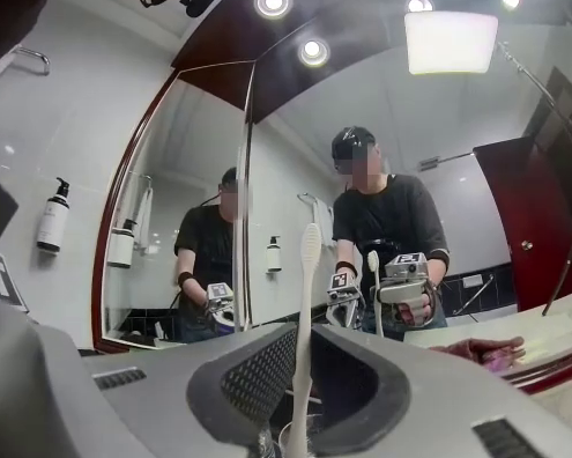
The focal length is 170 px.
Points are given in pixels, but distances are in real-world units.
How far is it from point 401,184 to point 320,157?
1.136 m

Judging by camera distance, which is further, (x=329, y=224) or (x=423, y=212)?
(x=329, y=224)

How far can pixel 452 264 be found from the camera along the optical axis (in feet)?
4.815

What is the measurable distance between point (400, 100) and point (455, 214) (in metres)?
1.463

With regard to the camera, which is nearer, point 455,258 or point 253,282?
point 253,282

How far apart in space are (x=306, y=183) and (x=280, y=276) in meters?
0.800

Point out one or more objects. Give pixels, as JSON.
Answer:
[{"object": "toothbrush", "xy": [310, 271]}]

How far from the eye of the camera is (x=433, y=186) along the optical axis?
1.638 metres

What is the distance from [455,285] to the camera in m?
1.411

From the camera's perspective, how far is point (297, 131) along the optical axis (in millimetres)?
1332

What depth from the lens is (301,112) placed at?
1.164 meters

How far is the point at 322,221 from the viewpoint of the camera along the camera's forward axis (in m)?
1.308

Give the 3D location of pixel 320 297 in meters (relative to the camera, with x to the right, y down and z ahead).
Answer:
(0.234, 0.477, 1.131)

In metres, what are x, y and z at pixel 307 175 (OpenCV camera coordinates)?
(0.178, -0.450, 1.406)

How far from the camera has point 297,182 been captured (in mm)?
1251

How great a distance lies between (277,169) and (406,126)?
1191 mm

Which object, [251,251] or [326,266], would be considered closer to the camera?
[251,251]

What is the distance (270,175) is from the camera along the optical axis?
1.020 meters
